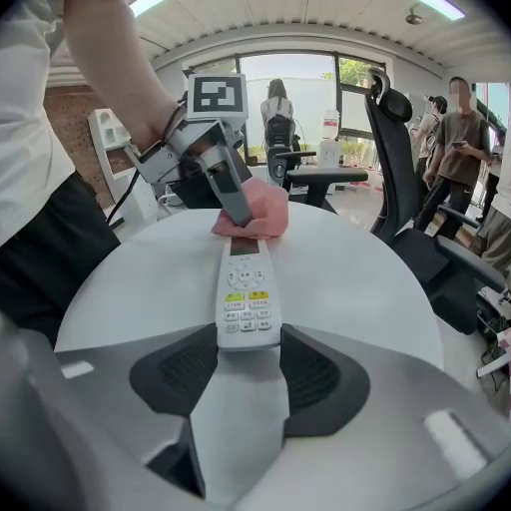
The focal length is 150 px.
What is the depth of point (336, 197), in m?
2.183
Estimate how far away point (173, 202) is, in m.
0.974
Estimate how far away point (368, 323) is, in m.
0.108
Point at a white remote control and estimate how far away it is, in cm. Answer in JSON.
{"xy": [248, 290], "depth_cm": 12.6}
